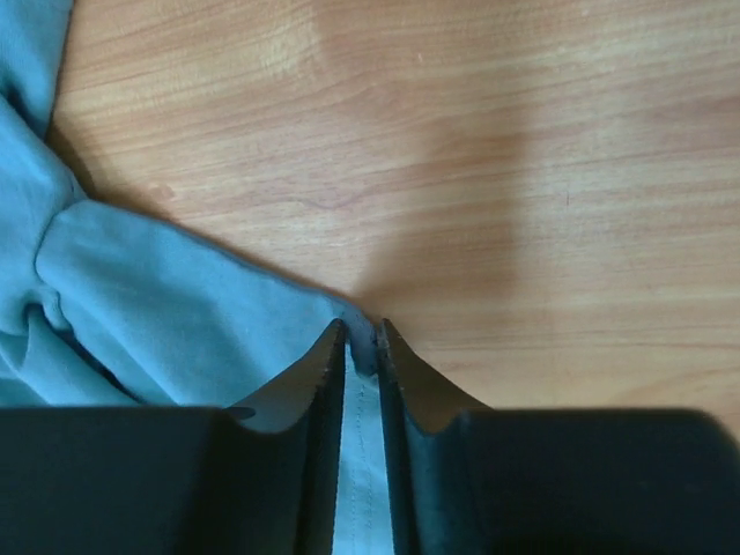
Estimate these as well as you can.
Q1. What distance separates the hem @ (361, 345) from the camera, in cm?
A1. About 15.0 cm

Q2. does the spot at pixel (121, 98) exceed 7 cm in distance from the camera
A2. Yes

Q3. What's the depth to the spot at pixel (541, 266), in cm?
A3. About 13.1 cm

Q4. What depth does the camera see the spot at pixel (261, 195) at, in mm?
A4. About 143 mm

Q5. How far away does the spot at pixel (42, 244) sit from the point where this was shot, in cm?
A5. About 16.0 cm

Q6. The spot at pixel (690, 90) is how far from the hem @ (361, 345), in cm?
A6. About 11.3 cm

